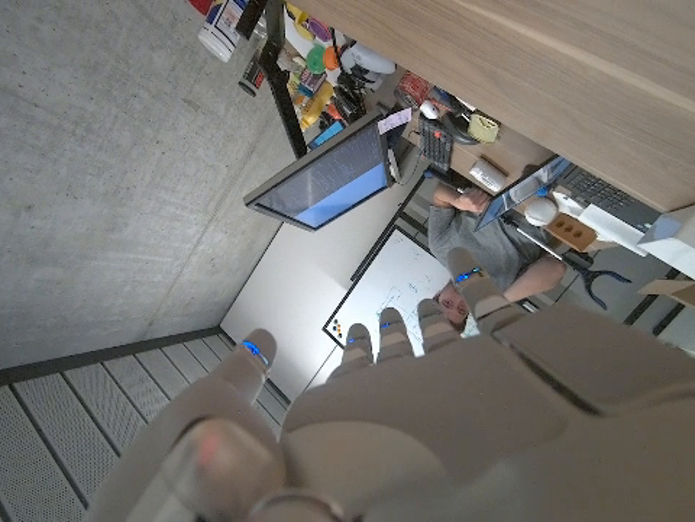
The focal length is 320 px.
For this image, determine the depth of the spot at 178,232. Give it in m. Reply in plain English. The picture puts the spot at 178,232 at a depth of 1.61m.
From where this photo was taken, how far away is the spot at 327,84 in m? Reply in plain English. The z-distance from the camera to the spot at 327,84 is 1.33m.
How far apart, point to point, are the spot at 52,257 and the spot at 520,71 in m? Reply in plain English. Going straight from the spot at 52,257 to the spot at 520,71 covers 1.51m.
